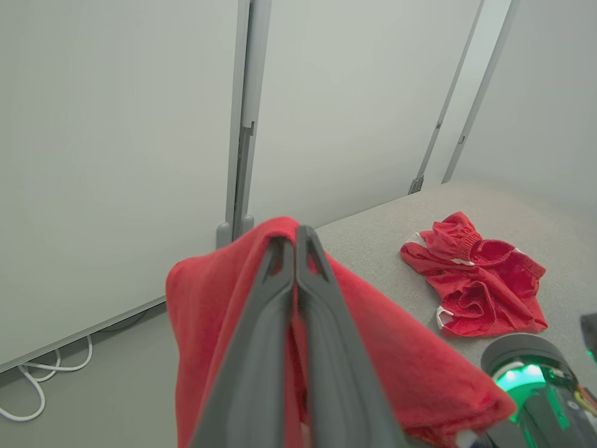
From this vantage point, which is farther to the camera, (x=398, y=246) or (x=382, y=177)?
(x=382, y=177)

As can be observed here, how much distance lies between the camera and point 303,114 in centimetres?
81.9

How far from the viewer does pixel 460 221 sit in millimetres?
455

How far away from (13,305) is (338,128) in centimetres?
88.1

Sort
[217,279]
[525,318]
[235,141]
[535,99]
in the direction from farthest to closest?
1. [535,99]
2. [235,141]
3. [525,318]
4. [217,279]

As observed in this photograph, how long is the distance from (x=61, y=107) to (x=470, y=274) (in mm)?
671

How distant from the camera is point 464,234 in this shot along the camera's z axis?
43.2 cm

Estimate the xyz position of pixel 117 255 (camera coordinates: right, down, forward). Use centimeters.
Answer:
(-37.6, 6.6, 63.4)

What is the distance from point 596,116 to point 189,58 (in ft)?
4.331

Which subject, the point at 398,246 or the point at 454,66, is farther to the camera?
the point at 454,66

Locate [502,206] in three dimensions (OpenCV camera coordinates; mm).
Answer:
(588, -51, 857)

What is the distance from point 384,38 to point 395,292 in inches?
30.91

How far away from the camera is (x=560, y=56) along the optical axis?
1.032 metres

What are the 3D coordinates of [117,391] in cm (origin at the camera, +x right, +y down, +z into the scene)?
(-37.7, 35.0, 63.4)

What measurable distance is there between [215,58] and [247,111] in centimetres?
13.6

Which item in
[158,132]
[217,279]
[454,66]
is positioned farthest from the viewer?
[454,66]

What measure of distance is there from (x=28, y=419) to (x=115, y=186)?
46.7 cm

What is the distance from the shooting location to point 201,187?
0.707m

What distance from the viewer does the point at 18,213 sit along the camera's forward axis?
0.476 metres

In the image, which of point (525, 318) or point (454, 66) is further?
point (454, 66)

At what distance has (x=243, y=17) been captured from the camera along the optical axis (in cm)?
59.1

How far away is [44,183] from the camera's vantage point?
0.484 metres

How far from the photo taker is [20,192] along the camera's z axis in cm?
46.6
